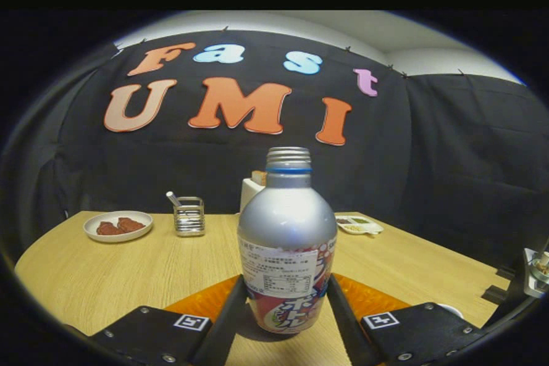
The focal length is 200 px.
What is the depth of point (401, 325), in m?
0.060
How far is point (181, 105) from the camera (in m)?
0.513
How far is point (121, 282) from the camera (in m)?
0.223
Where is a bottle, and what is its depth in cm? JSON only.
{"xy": [288, 229], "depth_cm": 10.4}
